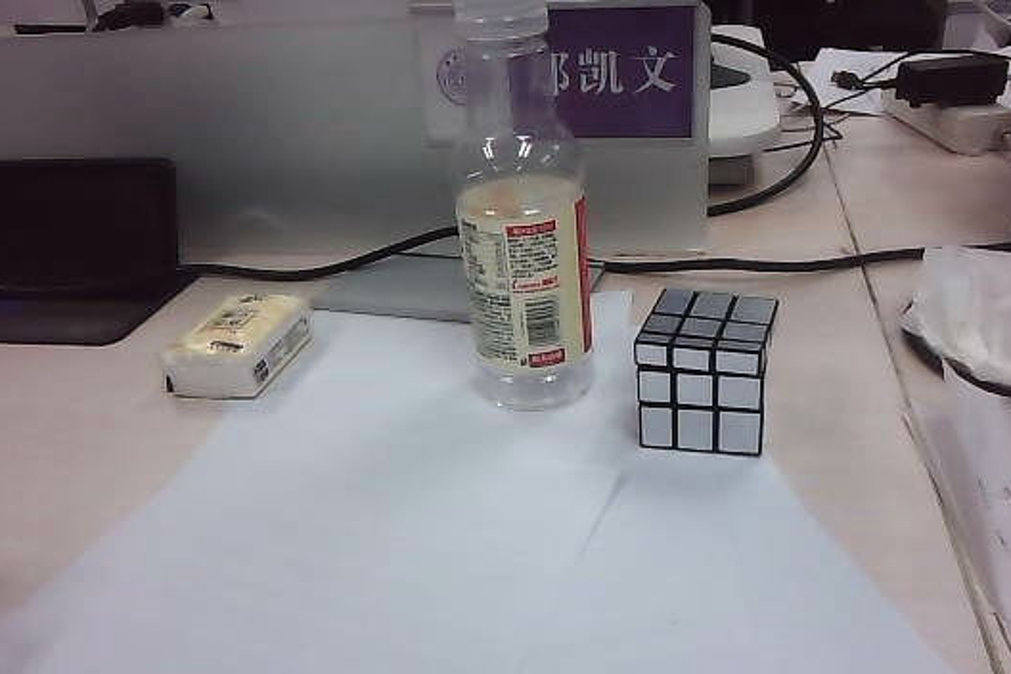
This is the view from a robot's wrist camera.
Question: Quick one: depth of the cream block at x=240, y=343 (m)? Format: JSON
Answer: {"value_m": 0.484}

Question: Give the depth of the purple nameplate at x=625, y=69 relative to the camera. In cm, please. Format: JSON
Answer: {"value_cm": 55.3}

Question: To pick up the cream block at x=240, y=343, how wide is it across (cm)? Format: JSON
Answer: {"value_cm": 7.1}

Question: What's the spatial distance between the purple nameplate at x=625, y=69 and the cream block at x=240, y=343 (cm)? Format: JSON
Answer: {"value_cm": 29.0}

